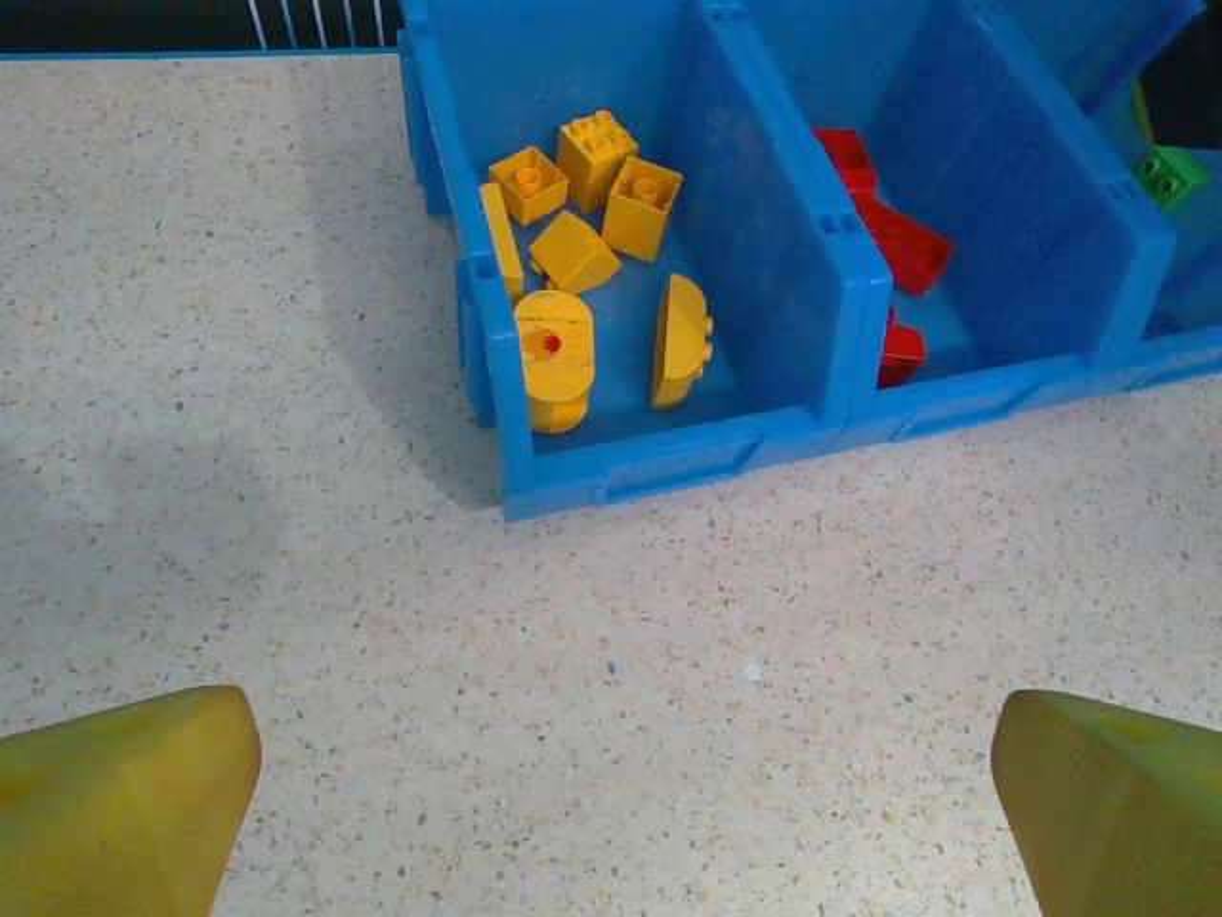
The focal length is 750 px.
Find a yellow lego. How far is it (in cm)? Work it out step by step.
Position in the image: (596, 148)
Edges: (564, 171), (637, 147)
Apparent size = sqrt((637 - 564)^2 + (171 - 147)^2) = 77 px
Physical size: about 4.2 cm
Distance from the camera = focal length * physical size / apparent size = 750 * 4.2 / 77 = 40.9 cm
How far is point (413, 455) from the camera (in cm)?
35.2
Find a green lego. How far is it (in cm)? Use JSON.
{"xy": [1169, 172], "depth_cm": 43.5}
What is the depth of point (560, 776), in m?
0.300
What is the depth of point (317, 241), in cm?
39.9
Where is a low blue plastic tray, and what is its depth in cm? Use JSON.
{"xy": [1041, 314], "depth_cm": 38.1}
